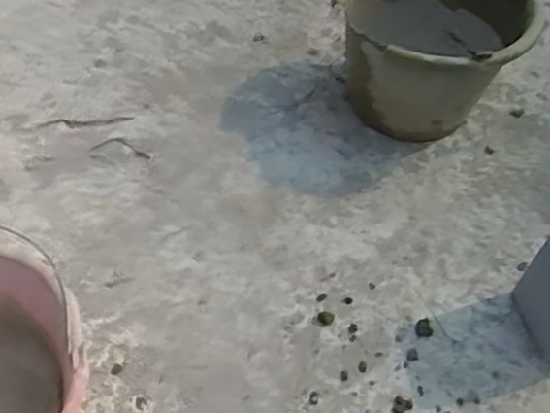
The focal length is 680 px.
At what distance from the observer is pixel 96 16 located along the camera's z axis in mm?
1120

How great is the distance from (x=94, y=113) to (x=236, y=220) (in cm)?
29.5

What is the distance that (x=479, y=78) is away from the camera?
35.64 inches

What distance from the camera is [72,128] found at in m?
0.993

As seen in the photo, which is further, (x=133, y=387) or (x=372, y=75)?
(x=372, y=75)

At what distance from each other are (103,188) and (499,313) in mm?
548

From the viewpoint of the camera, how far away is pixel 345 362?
0.812 metres

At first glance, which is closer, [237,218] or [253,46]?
[237,218]

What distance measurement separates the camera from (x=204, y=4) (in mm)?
1189

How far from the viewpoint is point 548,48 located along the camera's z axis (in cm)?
119.2

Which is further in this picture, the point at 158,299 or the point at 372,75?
the point at 372,75

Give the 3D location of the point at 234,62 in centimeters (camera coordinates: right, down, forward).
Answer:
(-6.8, -23.8, 111.3)

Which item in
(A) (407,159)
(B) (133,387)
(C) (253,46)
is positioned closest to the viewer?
(B) (133,387)

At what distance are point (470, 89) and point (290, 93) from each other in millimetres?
282

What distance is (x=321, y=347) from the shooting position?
81.9cm

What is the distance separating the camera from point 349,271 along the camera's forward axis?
0.889m

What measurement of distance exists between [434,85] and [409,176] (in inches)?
5.76

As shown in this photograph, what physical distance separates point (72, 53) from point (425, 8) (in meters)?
0.588

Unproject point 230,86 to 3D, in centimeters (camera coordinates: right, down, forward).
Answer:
(-7.2, -19.2, 108.0)

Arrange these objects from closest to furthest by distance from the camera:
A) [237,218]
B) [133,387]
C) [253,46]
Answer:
[133,387] → [237,218] → [253,46]

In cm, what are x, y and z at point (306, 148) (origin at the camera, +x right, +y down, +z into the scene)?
(4.6, -8.6, 100.4)

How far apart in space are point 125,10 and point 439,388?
794mm

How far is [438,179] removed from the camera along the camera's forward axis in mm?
998
